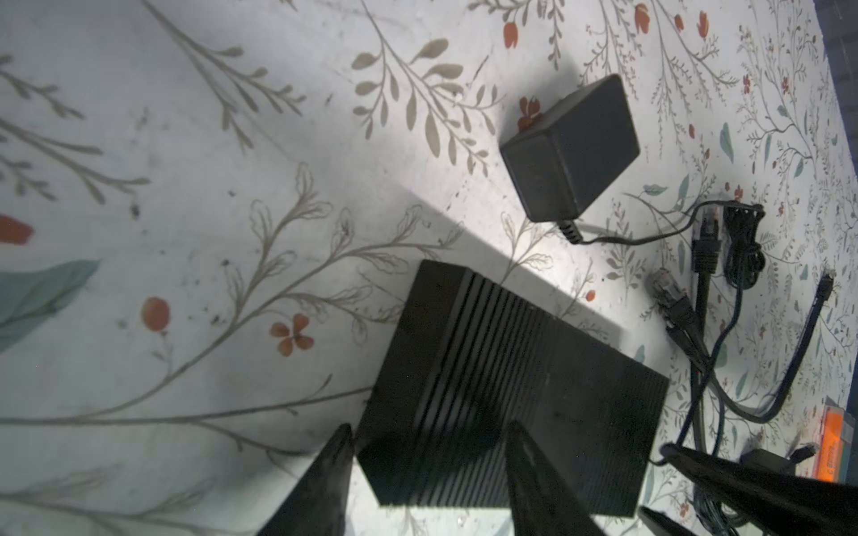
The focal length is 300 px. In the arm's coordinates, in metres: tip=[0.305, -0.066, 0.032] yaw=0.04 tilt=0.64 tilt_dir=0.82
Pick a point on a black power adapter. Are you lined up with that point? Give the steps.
Black power adapter: pixel (567, 157)
Going straight down, the gripper lands at: (426, 442)
Offset right in the picture: about 0.053 m
Offset up in the picture: about 0.088 m
Picture right, in the arm's axes = (cos(yaw), sin(yaw)) = (cos(0.04), sin(0.04)) = (0.999, 0.040)
Picture up, in the arm's axes = (-sin(yaw), cos(yaw)) = (-0.040, 0.999)
Move = offset right * picture right + offset up * picture up = 0.053 * (0.999, 0.040) + 0.088 * (-0.040, 0.999) = (0.049, 0.090) m
Goal = tip + move = (0.305, -0.066) + (0.049, 0.090) = (0.354, 0.024) m
Length of the move = sqrt(0.049^2 + 0.090^2) = 0.102 m
Lined up (within 0.02 m)? 0.102 >= 0.02, so no
